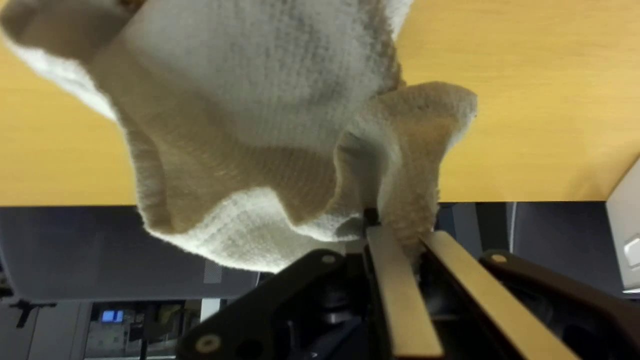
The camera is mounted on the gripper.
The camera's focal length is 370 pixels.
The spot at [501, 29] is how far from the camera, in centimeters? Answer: ~25.9 cm.
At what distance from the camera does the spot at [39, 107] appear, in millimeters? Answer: ~346 mm.
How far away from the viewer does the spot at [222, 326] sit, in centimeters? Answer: ~8.6 cm.
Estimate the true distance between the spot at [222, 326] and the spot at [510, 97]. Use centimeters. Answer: ~34.3 cm.
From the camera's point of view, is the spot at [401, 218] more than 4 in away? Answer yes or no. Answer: Yes.
